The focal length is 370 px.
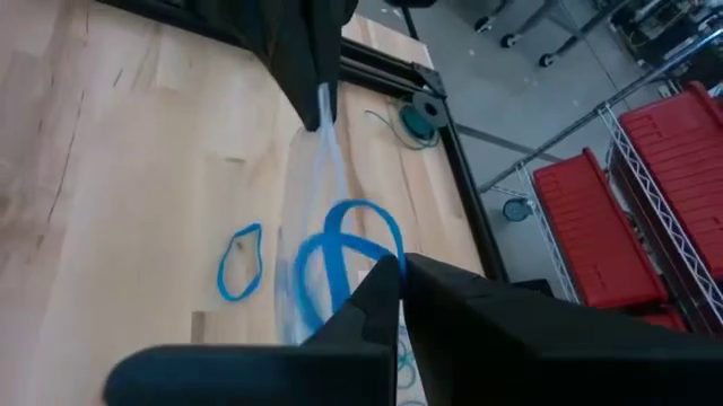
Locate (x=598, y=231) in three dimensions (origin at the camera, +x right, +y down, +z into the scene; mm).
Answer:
(776, 88, 1201)

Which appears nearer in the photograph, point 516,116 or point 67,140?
point 67,140

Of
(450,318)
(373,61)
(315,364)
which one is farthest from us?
(373,61)

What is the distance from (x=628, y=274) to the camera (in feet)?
3.648

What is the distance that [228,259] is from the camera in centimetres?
32.3

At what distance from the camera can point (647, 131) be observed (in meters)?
1.097

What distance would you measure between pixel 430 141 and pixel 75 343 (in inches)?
18.99

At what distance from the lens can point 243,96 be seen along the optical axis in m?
0.420

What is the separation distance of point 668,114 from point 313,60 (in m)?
1.350

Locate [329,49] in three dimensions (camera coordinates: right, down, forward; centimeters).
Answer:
(-1.3, -6.1, 14.2)

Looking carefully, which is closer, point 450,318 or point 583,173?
point 450,318

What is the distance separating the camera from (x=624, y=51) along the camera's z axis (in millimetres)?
4478

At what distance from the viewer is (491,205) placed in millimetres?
1822

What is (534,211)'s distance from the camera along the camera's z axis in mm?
1396

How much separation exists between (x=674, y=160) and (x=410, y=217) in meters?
1.002

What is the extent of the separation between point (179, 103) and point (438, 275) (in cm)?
37.6

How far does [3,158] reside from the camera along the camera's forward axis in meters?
0.273
